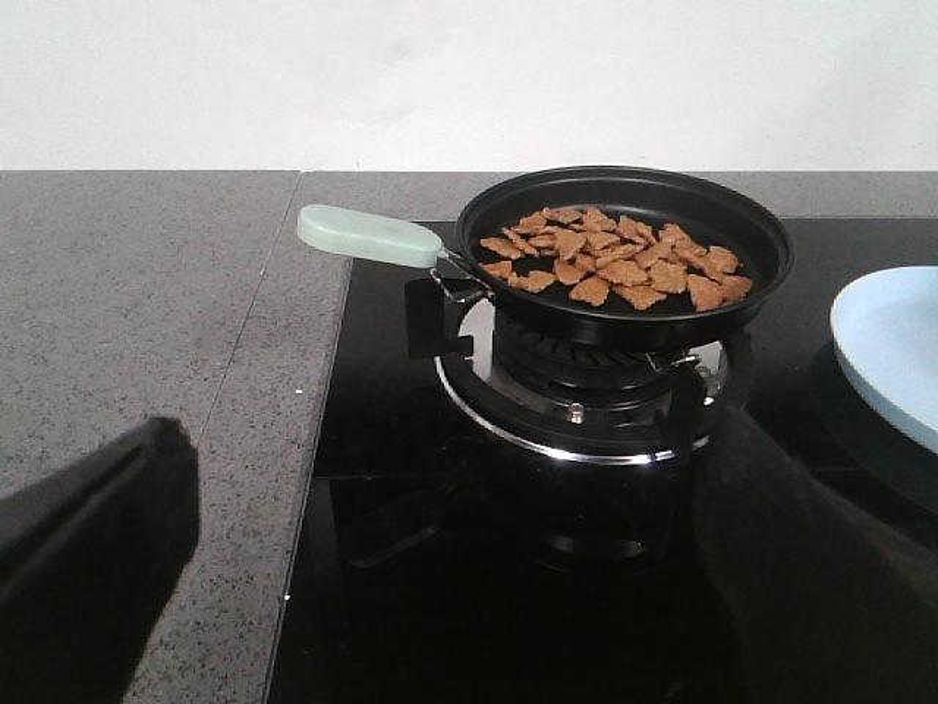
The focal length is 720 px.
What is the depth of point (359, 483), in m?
0.34
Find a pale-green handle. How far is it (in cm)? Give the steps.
Pixel: (330, 228)
Edges: (297, 222), (441, 251)
Apparent size = sqrt((441 - 297)**2 + (251 - 222)**2) = 147 px
True size ~ 6.3 cm
Depth = focal length * true size / apparent size = 720 * 6.3 / 147 = 30.9 cm
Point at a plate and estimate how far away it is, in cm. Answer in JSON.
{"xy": [884, 316], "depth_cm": 42.8}
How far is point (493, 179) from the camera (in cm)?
63.4
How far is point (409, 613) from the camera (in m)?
0.29
